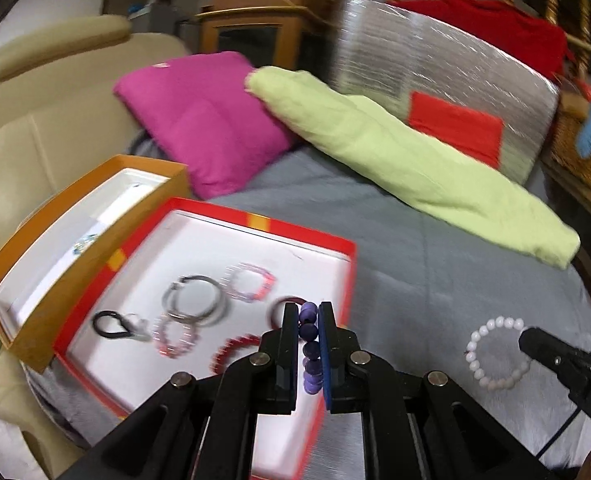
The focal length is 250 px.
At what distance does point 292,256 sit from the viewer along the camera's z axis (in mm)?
304

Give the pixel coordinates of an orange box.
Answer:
(41,246)

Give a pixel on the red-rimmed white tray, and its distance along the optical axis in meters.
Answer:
[259,222], 0.316 meters

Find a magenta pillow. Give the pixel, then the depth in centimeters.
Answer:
(197,114), 38.8 centimeters

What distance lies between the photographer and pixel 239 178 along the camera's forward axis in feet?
1.383

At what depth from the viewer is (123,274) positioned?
0.842 feet

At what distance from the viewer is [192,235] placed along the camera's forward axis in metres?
0.316

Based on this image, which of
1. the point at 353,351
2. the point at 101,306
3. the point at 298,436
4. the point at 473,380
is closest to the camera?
the point at 353,351

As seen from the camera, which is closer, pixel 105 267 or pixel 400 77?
pixel 105 267

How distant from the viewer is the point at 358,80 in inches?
34.18

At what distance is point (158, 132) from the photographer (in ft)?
1.254

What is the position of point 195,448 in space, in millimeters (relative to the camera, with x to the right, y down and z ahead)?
(-29, 60, 50)

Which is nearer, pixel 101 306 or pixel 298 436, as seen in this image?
pixel 298 436

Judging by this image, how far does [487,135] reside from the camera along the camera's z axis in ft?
2.308

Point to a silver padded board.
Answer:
[444, 82]

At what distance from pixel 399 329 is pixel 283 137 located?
0.417m

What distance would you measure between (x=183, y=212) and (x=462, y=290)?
421mm

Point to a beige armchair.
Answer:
[28,127]

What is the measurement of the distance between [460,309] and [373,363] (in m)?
0.283

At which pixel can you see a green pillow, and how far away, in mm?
(407, 164), 421 mm

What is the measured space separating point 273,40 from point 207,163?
2.177 feet

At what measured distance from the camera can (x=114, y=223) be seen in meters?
0.245

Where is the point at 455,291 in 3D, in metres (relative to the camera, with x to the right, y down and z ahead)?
(0.226, 0.071, 0.300)
